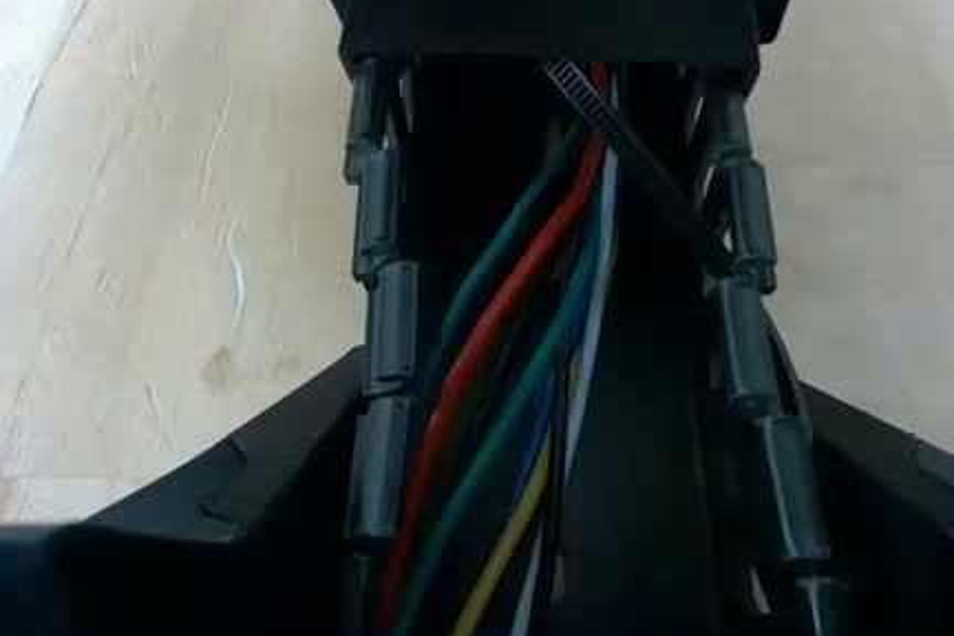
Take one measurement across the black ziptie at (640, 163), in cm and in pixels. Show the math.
Real size ≈ 3.3 cm
Edges: (555, 60), (730, 273)
Size in the image = √((730 − 555)² + (273 − 60)²) = 276 px
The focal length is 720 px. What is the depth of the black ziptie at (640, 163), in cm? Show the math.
Depth = focal length × real size / size in the image = 720 × 3.3 / 276 = 8.6 cm
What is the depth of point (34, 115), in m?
0.145
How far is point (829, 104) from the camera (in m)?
0.143
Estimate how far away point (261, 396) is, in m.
0.119
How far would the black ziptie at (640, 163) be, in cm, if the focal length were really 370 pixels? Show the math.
Depth = focal length × real size / size in the image = 370 × 3.3 / 276 = 4.4 cm
